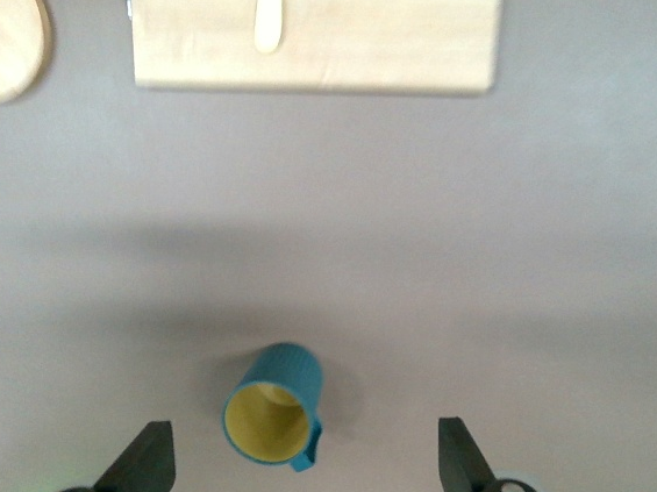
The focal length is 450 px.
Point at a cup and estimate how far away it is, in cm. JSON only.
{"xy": [272, 427], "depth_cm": 43.7}
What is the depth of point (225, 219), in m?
0.447
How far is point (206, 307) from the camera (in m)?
0.470
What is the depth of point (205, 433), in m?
0.505
